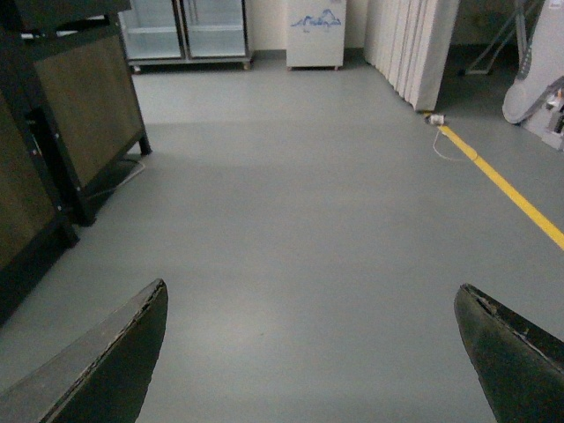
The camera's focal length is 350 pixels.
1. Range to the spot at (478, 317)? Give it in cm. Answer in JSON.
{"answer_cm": 8.8}
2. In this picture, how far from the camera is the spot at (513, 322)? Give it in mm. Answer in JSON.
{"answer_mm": 80}
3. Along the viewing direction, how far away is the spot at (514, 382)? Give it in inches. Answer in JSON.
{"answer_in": 3.0}
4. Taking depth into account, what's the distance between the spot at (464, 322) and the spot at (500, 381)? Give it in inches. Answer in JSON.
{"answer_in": 0.6}
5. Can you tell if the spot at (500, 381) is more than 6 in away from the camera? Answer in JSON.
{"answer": false}
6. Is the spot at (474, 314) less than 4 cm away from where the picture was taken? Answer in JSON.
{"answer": false}
